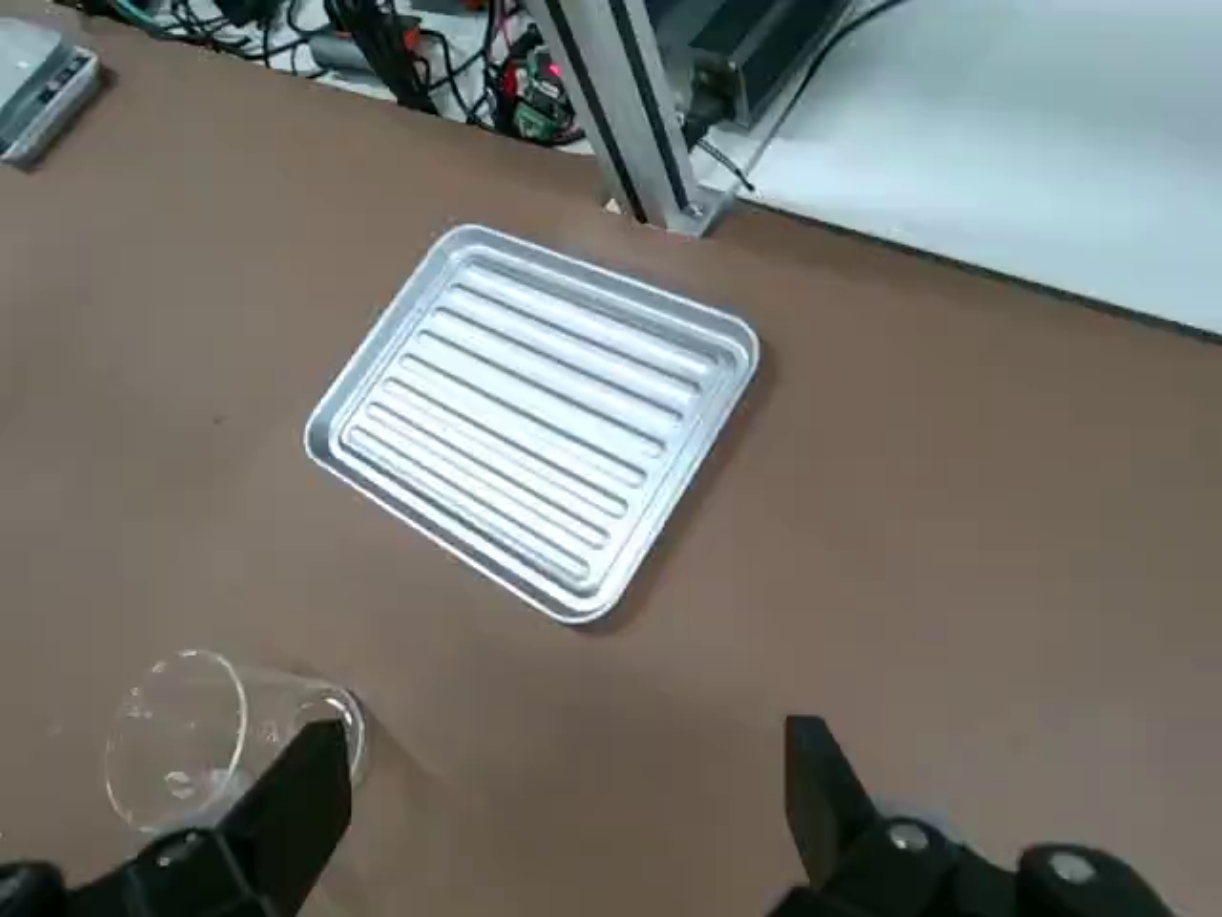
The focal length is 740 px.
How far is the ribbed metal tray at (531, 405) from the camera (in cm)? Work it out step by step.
Physical span ≈ 20.0 cm
Edges: (442, 543), (614, 275)
Apparent span = √((614 - 442)² + (543 - 275)²) = 318 px
Depth = focal length · physical span / apparent span = 740 · 20.0 / 318 = 46.5 cm
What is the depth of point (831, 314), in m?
0.43
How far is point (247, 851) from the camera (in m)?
0.10
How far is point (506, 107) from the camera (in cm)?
58.2
